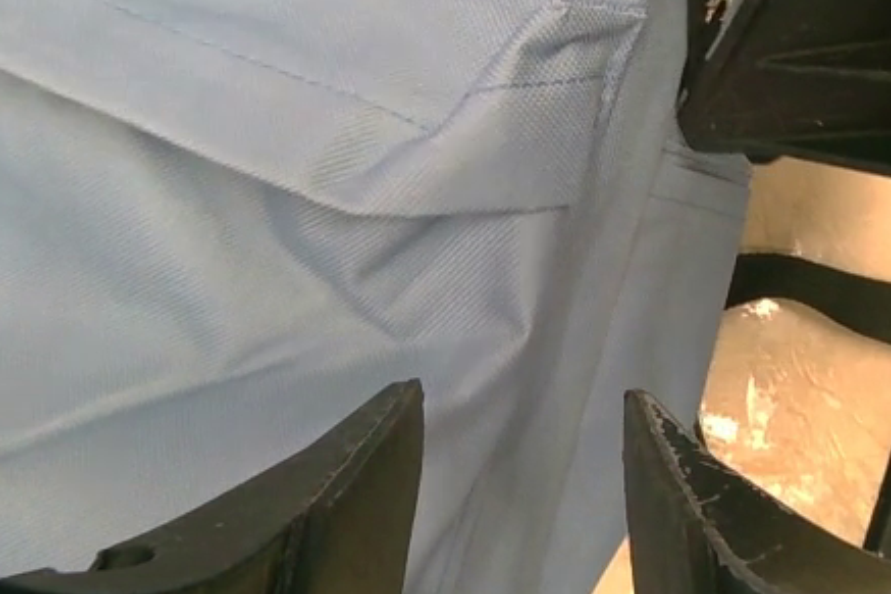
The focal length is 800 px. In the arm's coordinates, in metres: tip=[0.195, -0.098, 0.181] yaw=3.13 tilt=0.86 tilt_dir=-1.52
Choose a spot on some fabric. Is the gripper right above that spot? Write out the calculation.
Fabric: pixel (292, 72)
Where the gripper would land: (544, 380)
Error right in the picture ≈ -0.053 m
Error up in the picture ≈ 0.069 m
Picture right, in the arm's axes = (cos(yaw), sin(yaw)) = (cos(3.13), sin(3.13)) = (-1.000, 0.012)
Picture up, in the arm's axes = (-sin(yaw), cos(yaw)) = (-0.012, -1.000)
Move = error right × picture right + error up × picture up = -0.053 × (-1.000, 0.012) + 0.069 × (-0.012, -1.000) = (0.052, -0.070) m
Target = tip + move = (0.195, -0.098) + (0.052, -0.070) = (0.247, -0.168) m
Length of the move = √(0.052² + (-0.070)²) = 0.087 m
Lined up (within 0.02 m)? 0.087 ≥ 0.02, so no
